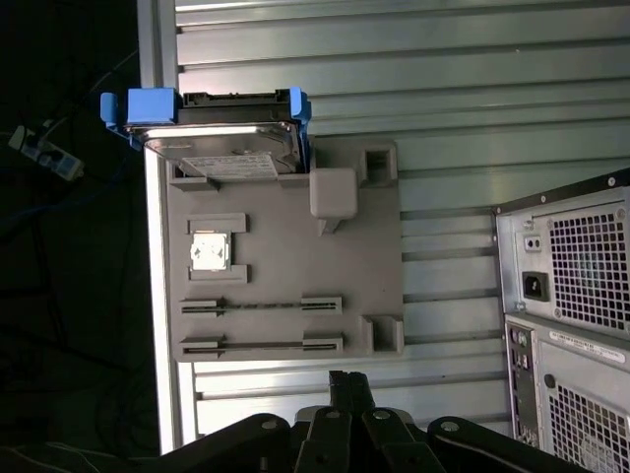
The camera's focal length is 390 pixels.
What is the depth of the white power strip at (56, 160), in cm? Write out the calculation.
True size ≈ 24.0 cm
Edge pixels: (12, 134), (81, 175)
Apparent size = √((81 - 12)² + (175 - 134)²) = 80 px
Distance = focal length · true size / apparent size = 390 · 24.0 / 80 = 117.0 cm
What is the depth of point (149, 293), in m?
1.202
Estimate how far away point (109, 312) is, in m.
1.198
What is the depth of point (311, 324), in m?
0.366
